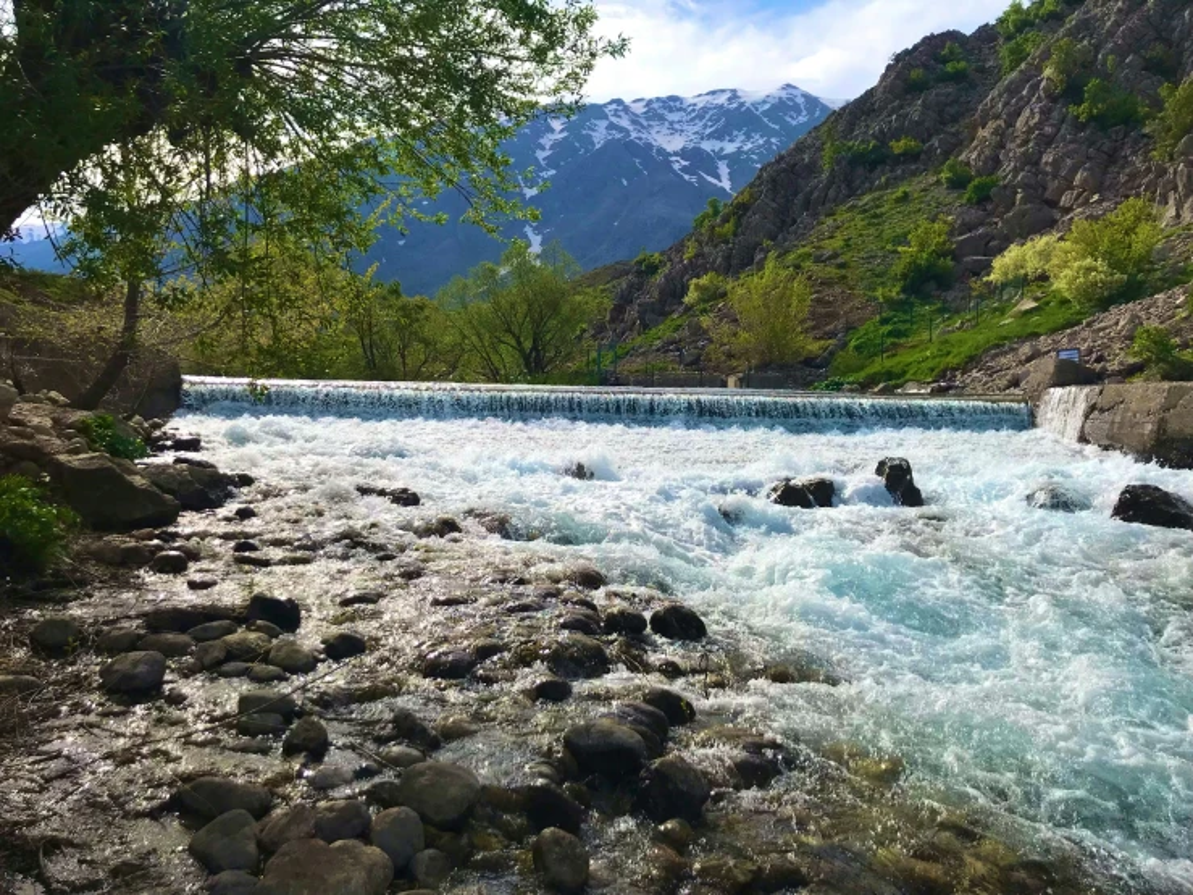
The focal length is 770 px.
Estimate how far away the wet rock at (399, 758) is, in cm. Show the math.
Edge pixels: (378, 757), (425, 757)
Physical size: about 33.5 cm
Size in pixels = 425 - 378 = 47 px
Distance from the camera = focal length * physical size / size in pixels = 770 * 33.5 / 47 = 548.8 cm
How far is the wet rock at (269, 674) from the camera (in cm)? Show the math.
Edge pixels: (248, 671), (286, 676)
Physical size: about 33.8 cm
Size in pixels = sqrt((286 - 248)^2 + (676 - 671)^2) = 38 px
Distance from the camera = focal length * physical size / size in pixels = 770 * 33.8 / 38 = 684.9 cm
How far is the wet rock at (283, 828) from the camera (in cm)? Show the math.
Edge pixels: (258, 839), (316, 815)
Physical size: about 35.7 cm
Size in pixels = sqrt((316 - 258)^2 + (839 - 815)^2) = 63 px
Distance from the camera = focal length * physical size / size in pixels = 770 * 35.7 / 63 = 436.3 cm
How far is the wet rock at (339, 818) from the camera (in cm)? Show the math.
Edge pixels: (314, 821), (371, 821)
Physical size: about 33.5 cm
Size in pixels = 371 - 314 = 57 px
Distance from the camera = focal length * physical size / size in pixels = 770 * 33.5 / 57 = 452.5 cm
